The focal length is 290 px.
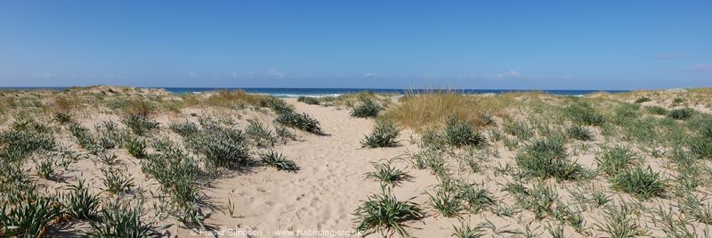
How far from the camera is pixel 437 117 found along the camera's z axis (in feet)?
24.8

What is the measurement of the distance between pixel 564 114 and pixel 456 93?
3.47m

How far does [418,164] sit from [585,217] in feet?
7.32

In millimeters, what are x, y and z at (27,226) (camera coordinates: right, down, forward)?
(-2609, 854, 2268)

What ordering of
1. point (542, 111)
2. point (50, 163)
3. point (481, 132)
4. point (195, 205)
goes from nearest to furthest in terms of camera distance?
1. point (195, 205)
2. point (50, 163)
3. point (481, 132)
4. point (542, 111)

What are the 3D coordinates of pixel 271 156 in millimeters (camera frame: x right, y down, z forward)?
(-1412, 628, 4801)

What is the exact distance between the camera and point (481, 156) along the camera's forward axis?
4984 mm

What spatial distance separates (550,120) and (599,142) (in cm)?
264

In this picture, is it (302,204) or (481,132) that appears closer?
(302,204)

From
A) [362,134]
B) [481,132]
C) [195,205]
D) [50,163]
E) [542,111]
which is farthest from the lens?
[542,111]

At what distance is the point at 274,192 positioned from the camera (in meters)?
3.90

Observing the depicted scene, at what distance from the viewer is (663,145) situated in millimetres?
5109

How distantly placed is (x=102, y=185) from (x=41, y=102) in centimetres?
1385

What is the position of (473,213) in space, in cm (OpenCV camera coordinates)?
(128, 104, 314)

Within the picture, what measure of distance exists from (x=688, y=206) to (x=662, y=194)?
12.5 inches

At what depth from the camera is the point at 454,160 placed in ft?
16.3

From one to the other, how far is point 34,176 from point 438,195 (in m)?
4.94

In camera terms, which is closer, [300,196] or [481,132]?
[300,196]

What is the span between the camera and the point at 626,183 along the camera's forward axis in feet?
11.0

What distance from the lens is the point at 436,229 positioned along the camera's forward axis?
294cm

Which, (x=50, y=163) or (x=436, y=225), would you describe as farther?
(x=50, y=163)

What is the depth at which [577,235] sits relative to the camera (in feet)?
8.70

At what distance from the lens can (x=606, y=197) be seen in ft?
10.3
